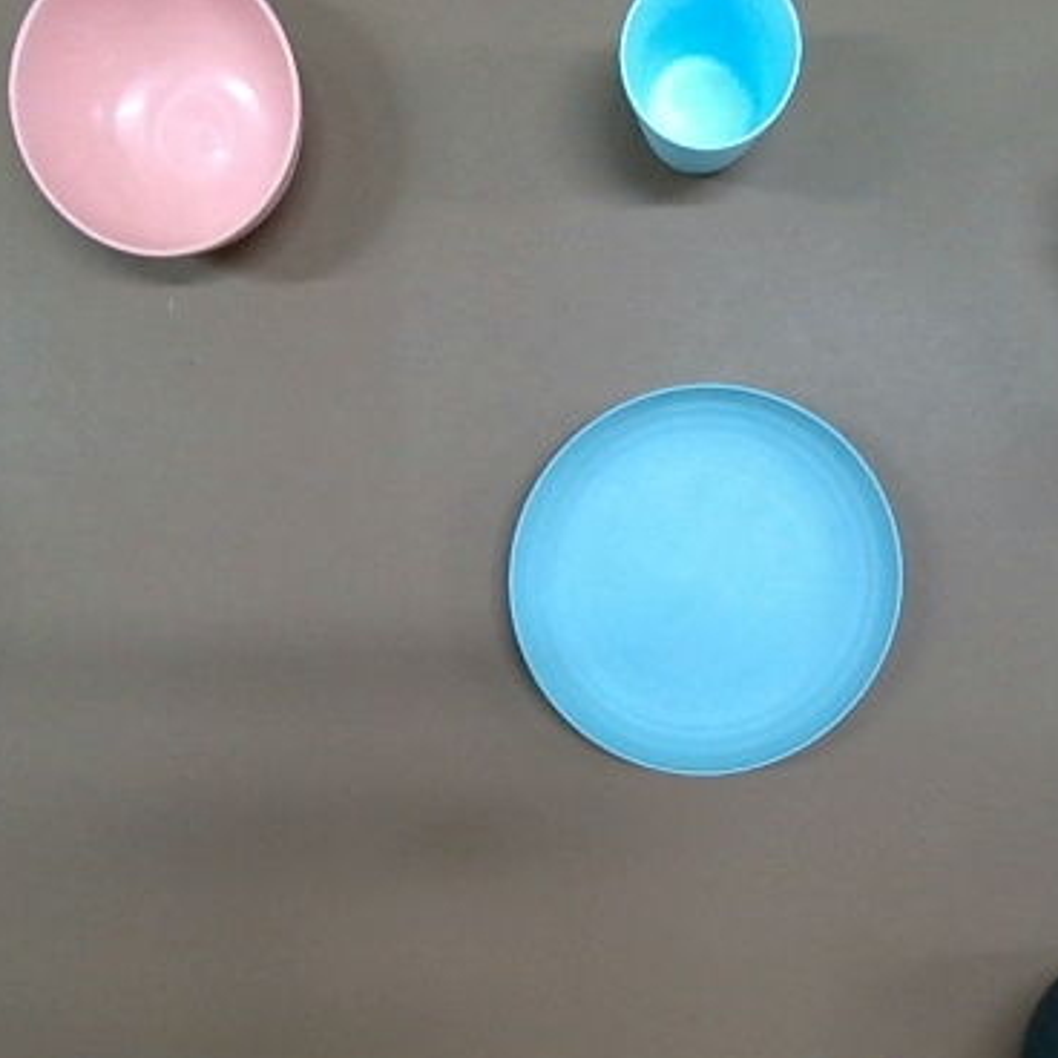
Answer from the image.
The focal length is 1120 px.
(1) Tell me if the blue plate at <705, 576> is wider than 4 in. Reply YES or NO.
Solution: YES
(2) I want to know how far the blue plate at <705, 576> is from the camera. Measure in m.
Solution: 0.587 m
